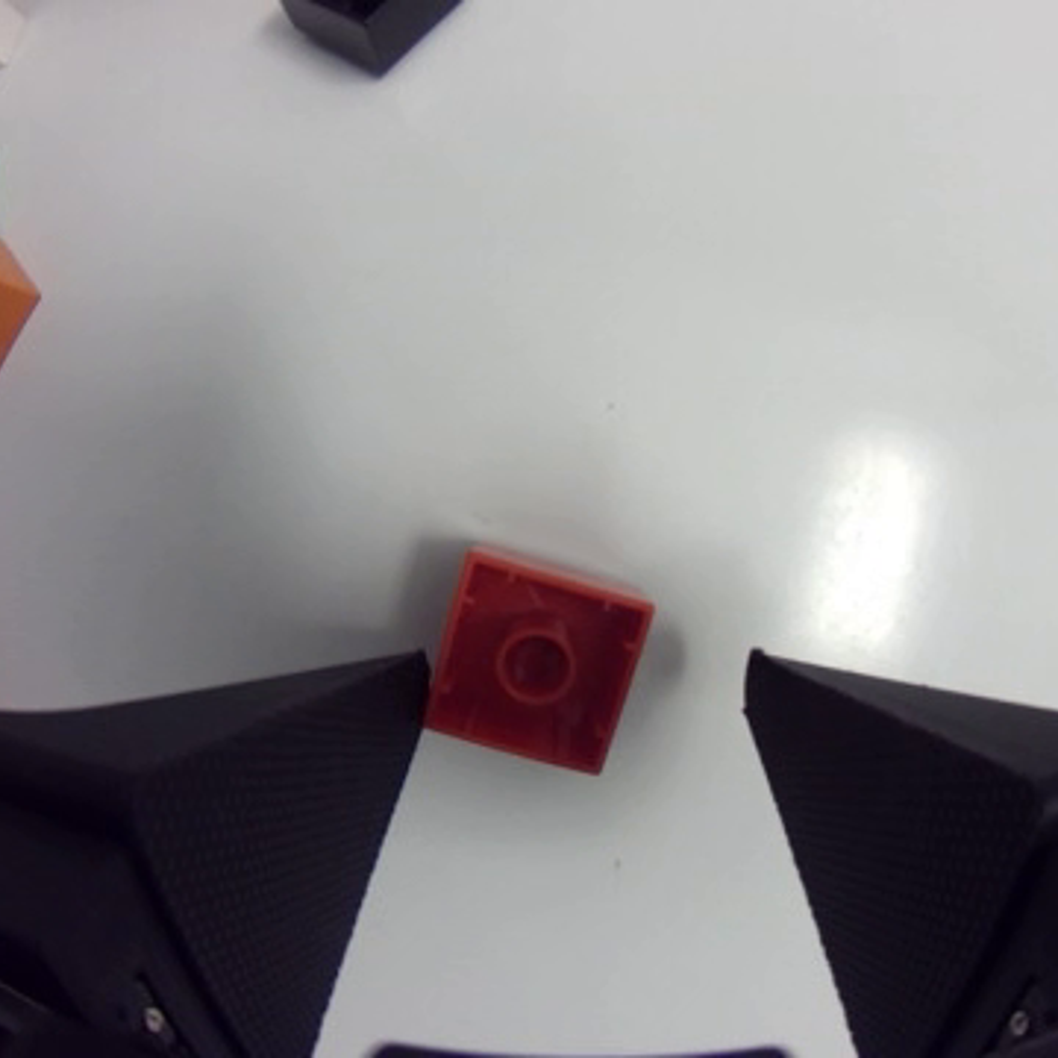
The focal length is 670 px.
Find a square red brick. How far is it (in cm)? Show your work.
Pixel: (548, 630)
Edges: (445, 635), (628, 690)
Span in pixels = sqrt((628 - 445)^2 + (690 - 635)^2) = 191 px
Actual span: about 3.3 cm
Distance from the camera = focal length * actual span / span in pixels = 670 * 3.3 / 191 = 11.6 cm
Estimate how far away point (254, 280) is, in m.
0.123
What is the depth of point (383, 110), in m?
0.124
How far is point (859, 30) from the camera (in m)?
0.130
